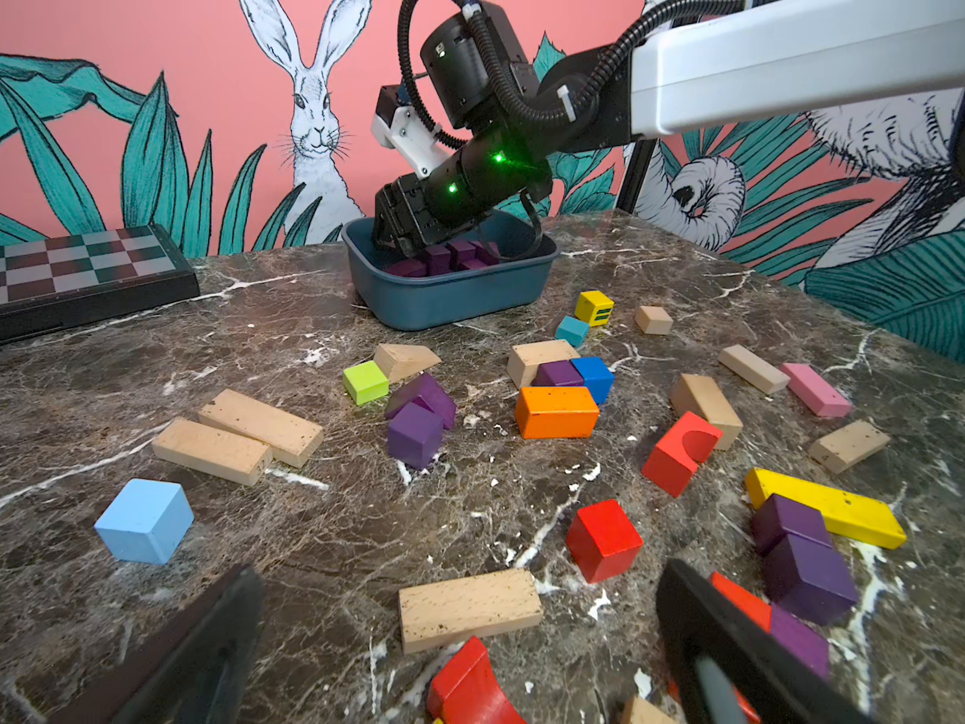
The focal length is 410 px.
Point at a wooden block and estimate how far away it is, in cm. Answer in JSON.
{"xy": [467, 607], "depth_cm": 21.2}
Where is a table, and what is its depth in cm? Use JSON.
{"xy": [901, 640], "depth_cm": 23.7}
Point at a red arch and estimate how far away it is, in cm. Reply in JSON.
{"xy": [470, 684], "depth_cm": 17.8}
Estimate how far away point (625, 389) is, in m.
0.39
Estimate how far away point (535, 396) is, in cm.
32.7
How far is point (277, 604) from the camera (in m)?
0.22
